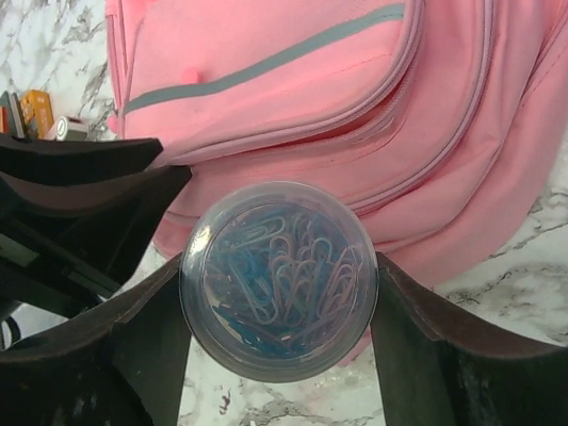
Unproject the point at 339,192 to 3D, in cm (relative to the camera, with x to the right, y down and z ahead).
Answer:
(3.2, -1.2, 23.9)

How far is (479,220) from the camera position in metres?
0.23

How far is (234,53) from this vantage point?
257 millimetres

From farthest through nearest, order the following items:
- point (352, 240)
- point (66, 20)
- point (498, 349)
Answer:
point (66, 20) > point (352, 240) > point (498, 349)

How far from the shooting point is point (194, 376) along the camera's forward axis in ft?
1.33

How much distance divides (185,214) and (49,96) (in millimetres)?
410

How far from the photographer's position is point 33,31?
23.21 inches

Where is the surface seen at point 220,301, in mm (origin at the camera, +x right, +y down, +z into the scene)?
(-19, 26, 125)

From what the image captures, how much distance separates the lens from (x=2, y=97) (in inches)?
21.96

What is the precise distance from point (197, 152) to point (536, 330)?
22.2cm

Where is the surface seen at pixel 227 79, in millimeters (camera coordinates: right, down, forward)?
(-34, -80, 250)

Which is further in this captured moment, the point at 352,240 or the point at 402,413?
the point at 352,240

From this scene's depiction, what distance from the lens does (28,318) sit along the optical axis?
515 millimetres

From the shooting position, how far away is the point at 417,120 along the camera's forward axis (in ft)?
0.70

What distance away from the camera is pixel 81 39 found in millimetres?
517

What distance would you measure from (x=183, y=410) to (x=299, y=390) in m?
0.15

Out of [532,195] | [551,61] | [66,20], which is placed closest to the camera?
[551,61]

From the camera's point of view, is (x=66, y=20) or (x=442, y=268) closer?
(x=442, y=268)

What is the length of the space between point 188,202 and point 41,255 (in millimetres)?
102

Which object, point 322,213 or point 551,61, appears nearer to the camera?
point 322,213

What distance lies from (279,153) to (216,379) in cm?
25.0

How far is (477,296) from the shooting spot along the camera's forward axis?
0.26 meters
